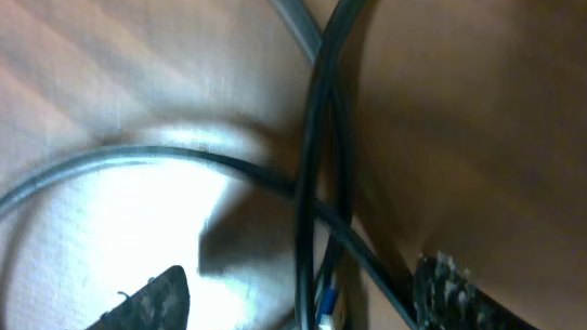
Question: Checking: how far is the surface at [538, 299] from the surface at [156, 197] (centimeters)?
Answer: 11.1

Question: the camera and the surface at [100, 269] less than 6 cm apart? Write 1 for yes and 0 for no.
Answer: 0

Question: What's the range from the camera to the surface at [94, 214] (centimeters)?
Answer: 10.4

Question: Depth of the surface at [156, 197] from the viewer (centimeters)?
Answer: 10.0

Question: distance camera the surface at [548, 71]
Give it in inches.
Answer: 3.2

